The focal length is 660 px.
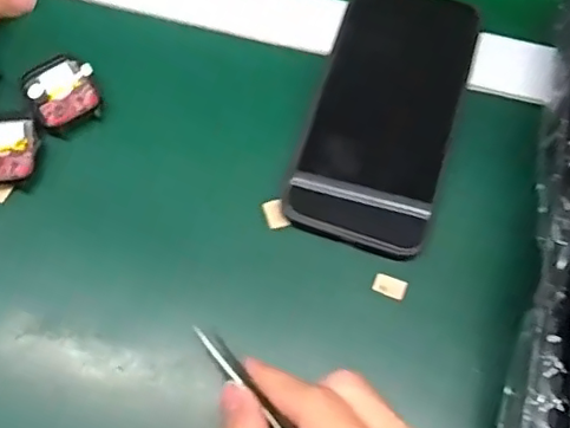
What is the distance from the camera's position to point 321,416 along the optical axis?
0.861 ft

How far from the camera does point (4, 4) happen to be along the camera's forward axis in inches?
14.60

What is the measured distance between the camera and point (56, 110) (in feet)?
1.182

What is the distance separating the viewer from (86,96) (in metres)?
0.364

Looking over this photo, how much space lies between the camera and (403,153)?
41.7 centimetres

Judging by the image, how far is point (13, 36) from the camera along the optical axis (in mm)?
380

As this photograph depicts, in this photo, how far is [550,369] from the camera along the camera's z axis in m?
0.296

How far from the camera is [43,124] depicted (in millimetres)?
355

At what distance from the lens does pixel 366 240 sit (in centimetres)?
35.1
